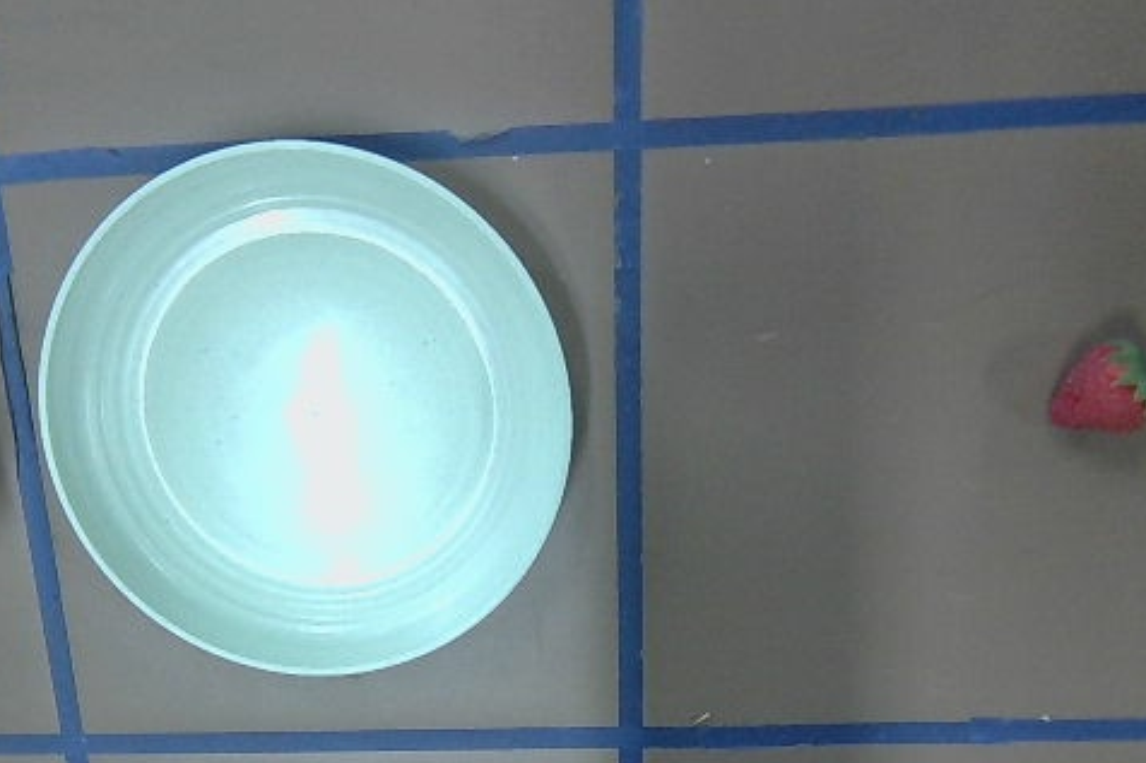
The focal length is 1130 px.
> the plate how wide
about 195 mm
